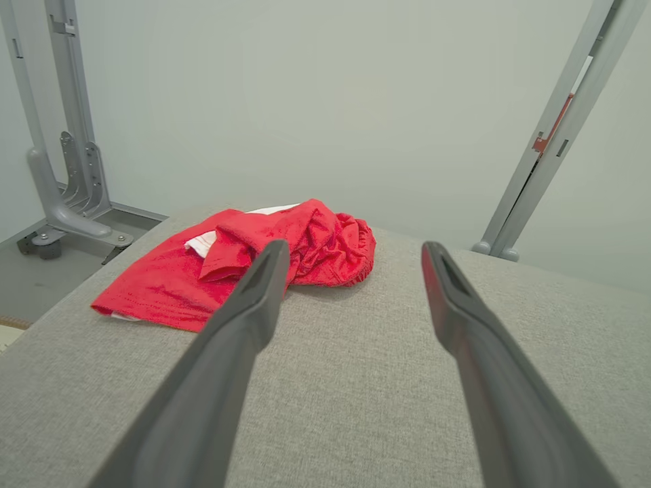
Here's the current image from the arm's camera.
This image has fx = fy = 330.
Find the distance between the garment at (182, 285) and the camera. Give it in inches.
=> Approx. 11.5 in
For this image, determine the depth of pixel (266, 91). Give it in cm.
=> Approx. 67.4 cm
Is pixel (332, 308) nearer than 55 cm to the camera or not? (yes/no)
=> Yes
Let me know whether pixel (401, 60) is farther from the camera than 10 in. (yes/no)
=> Yes
